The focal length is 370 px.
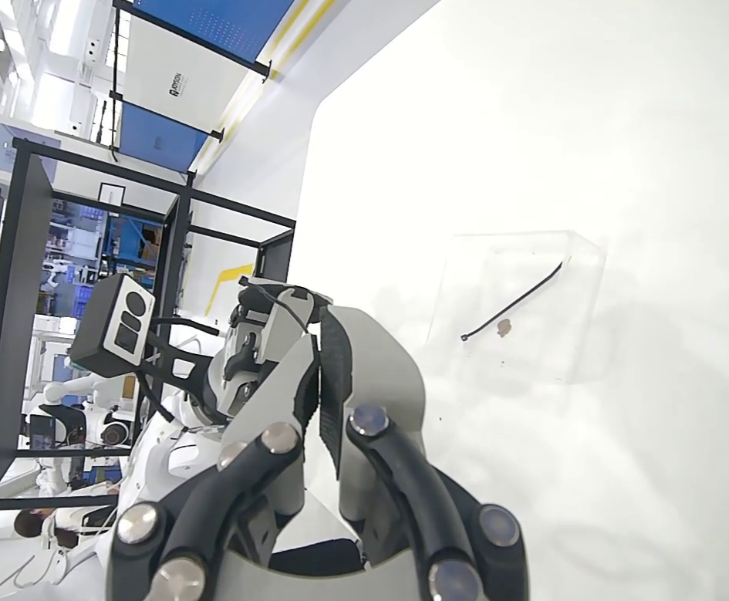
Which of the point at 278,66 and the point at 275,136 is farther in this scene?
the point at 278,66

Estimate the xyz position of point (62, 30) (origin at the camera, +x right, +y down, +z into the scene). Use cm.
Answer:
(-332.9, -302.5, 374.2)

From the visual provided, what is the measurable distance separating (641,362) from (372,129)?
419 mm

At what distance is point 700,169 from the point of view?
0.218m

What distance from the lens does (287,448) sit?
79 mm

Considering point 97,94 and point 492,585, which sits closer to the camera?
point 492,585

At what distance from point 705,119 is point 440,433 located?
28.6 cm

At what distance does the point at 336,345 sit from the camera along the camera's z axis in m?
0.108

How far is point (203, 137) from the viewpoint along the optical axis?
404.0cm

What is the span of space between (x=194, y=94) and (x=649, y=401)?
421.9 centimetres

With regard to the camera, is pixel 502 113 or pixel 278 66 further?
pixel 278 66

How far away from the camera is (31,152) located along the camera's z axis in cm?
70.7

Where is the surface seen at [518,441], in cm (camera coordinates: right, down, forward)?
(11.1, 10.7, 27.2)

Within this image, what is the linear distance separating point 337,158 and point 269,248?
0.841 meters

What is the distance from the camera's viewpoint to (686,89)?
0.757ft

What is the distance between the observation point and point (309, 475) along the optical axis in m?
0.480

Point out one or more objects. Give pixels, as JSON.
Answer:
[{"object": "clear tray", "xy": [545, 346]}, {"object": "spare tie", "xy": [514, 304]}]

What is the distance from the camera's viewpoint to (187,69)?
10.429ft
